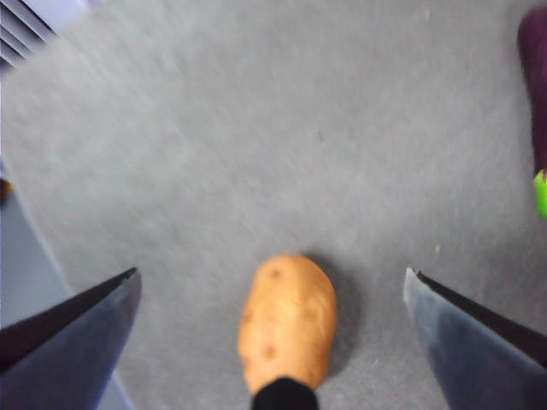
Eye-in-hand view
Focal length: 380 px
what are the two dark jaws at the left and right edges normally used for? gripping and picking up objects
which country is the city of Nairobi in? Nairobi is in Kenya.
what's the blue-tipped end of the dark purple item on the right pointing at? the tip isn't blue, it's bright green
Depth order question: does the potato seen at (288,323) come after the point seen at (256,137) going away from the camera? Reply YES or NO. NO
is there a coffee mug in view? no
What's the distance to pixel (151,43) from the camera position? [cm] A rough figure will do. 39 cm
